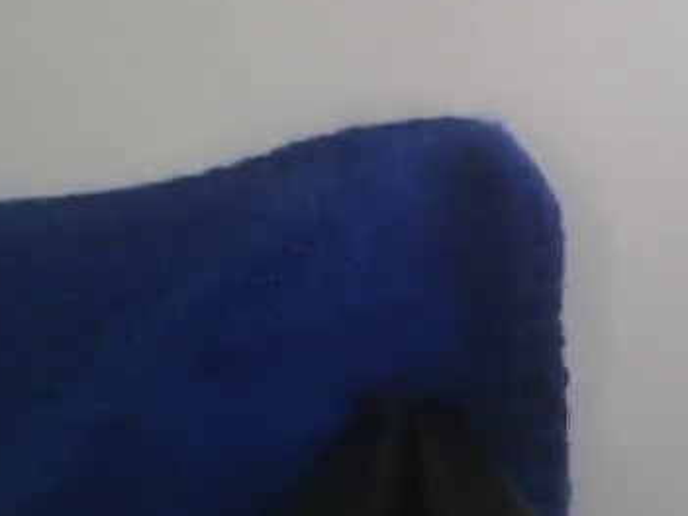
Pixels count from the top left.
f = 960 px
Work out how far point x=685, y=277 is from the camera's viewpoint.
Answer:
13.1 cm from the camera.
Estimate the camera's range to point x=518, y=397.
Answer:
Roughly 12.1 cm.
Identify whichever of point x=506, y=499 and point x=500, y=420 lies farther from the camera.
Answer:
Point x=500, y=420, I'd say.
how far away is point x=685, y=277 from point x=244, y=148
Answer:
approx 6.3 cm
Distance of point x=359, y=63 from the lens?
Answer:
About 13.7 cm.
